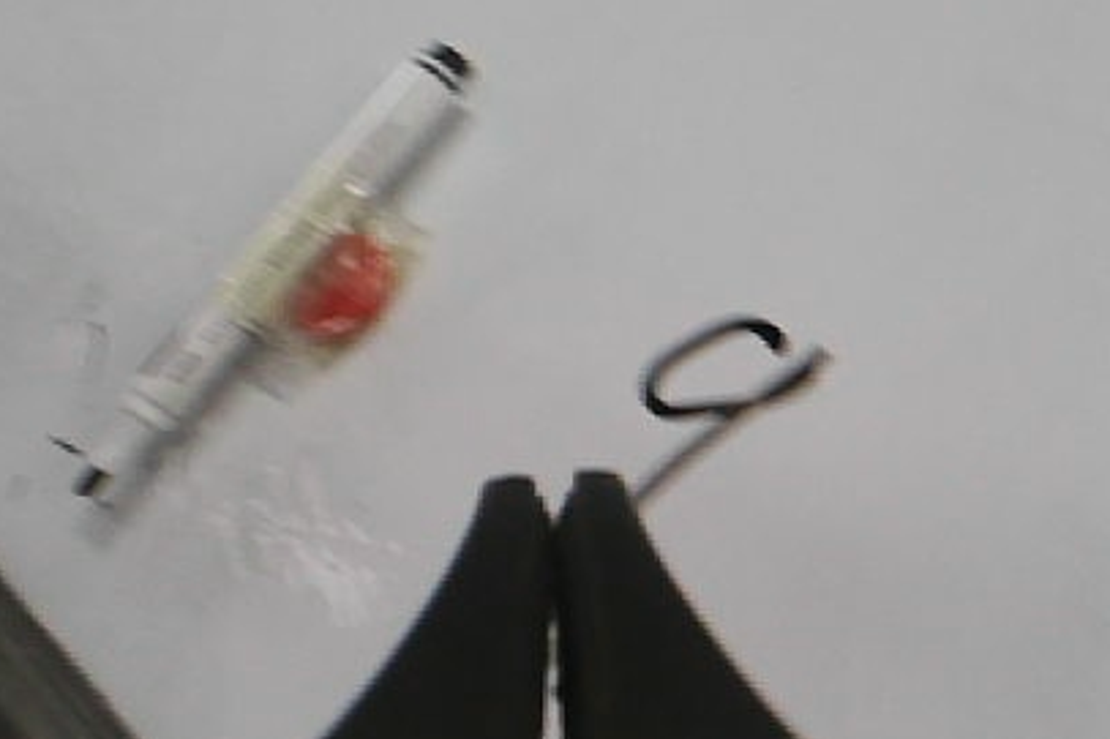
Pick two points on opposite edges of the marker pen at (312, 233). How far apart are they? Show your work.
True size ≈ 14.2 cm
Endpoints: (90, 495), (462, 57)
Apparent size = √((462 - 90)² + (495 - 57)²) = 575 px
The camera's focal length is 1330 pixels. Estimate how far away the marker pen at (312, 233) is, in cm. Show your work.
Distance from the camera = focal length · true size / apparent size = 1330 · 14.2 / 575 = 32.8 cm
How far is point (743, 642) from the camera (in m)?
0.26
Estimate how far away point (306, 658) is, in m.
0.29
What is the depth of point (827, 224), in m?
0.30
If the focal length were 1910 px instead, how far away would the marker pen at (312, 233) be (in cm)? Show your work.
Distance from the camera = focal length · true size / apparent size = 1910 · 14.2 / 575 = 47.2 cm
